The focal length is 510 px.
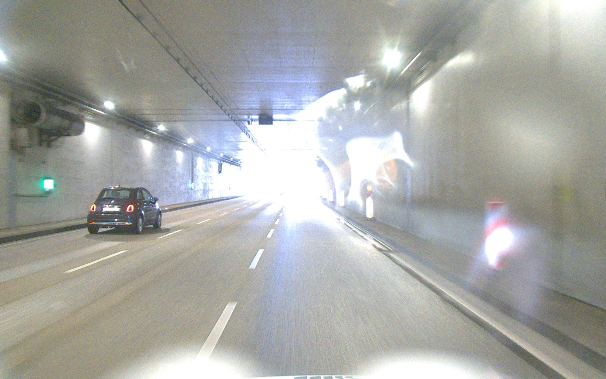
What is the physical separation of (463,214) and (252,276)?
500 centimetres

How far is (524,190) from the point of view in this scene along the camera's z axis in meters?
7.97

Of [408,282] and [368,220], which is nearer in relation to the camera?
[408,282]

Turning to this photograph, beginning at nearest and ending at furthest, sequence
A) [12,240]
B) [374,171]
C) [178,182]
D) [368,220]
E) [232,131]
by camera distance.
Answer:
[12,240] → [368,220] → [374,171] → [232,131] → [178,182]

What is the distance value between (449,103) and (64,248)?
959 centimetres

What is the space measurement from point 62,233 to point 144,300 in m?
10.3

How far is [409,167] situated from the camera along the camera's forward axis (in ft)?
53.6

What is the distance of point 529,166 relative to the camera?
26.0 feet

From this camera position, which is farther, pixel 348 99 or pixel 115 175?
pixel 115 175

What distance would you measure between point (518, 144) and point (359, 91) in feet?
41.4

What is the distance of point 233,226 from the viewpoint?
63.3 ft

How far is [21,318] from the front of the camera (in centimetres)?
574

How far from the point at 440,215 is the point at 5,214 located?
12849 millimetres

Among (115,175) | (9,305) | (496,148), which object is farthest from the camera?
(115,175)

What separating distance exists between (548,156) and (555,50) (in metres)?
1.41

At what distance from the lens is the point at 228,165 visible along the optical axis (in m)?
67.0

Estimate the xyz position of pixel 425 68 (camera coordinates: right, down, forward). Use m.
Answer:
(3.28, -3.14, 14.22)

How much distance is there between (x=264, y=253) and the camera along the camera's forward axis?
11.8 metres

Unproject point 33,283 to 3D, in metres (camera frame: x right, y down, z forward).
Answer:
(-4.22, 1.42, 7.85)

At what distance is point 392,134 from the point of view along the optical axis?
19125mm

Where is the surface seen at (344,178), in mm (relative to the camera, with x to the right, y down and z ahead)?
(2727, -534, 38233)

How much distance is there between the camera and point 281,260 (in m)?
10.7
